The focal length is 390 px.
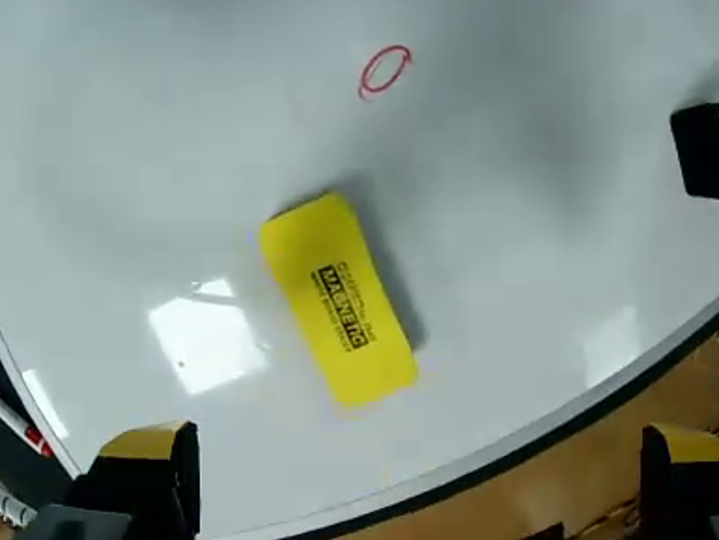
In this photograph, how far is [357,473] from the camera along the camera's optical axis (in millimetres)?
247

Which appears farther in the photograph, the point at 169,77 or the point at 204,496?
the point at 204,496

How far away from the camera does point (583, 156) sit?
8.63 inches

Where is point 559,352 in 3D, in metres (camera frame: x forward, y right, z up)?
(0.243, 0.136, -0.058)

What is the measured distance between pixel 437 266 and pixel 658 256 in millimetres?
182

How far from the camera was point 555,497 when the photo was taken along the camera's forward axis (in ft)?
4.152

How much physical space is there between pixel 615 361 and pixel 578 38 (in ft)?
0.795

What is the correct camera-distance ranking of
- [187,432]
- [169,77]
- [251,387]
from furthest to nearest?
[251,387]
[169,77]
[187,432]

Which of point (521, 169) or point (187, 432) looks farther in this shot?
point (521, 169)

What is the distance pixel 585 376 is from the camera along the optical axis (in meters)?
0.249

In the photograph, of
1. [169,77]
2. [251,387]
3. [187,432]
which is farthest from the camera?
[251,387]

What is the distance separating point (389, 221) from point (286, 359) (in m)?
0.101

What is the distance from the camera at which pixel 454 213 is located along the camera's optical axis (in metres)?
0.220

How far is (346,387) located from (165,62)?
214mm

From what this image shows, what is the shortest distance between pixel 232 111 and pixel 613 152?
24.5 centimetres

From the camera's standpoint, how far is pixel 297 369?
0.752ft

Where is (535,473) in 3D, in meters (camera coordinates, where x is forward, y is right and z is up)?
(1.224, 0.626, -0.773)

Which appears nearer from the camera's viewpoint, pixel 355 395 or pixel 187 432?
pixel 187 432

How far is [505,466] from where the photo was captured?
0.258 m

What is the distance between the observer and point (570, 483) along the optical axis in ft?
4.123

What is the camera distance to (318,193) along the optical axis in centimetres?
21.2

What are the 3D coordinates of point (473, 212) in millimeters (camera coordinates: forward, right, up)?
(220, 66, 34)
